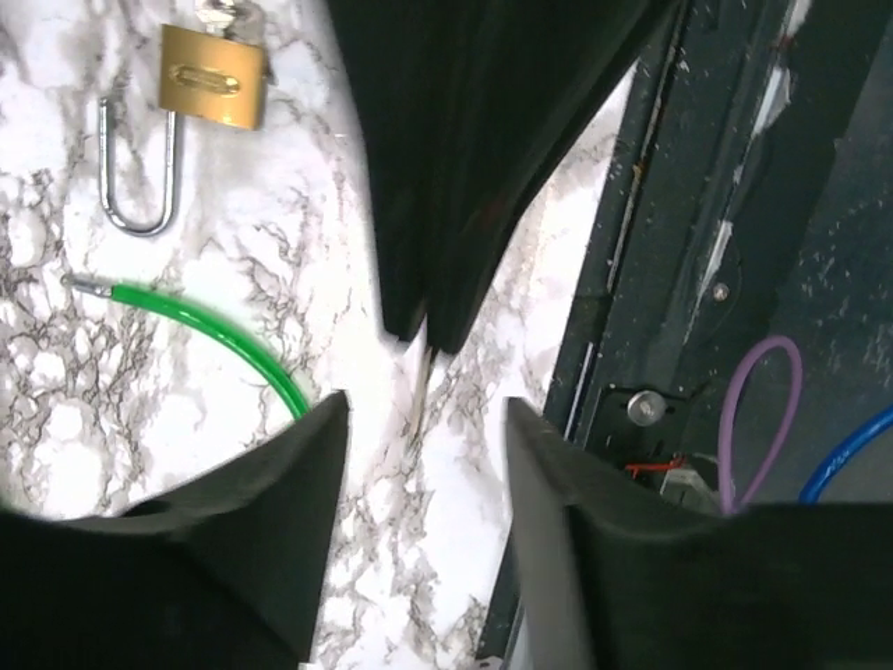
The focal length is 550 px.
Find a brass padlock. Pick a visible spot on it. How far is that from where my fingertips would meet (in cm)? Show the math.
Where the fingertips would meet: at (426, 410), depth ≈ 14.9 cm
Brass padlock: at (212, 76), depth ≈ 30.8 cm
Forward = object depth - fingertip depth = 30.8 - 14.9 = 15.9 cm
Right of the fingertips ≈ -12.9 cm
Down from the fingertips ≈ -17.0 cm
Total distance = √(forward² + right² + down²) = √(15.9² + (-12.9)² + (-17.0)²) = 26.6 cm
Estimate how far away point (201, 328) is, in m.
0.367
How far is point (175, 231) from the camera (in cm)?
35.5
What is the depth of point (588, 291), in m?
0.396
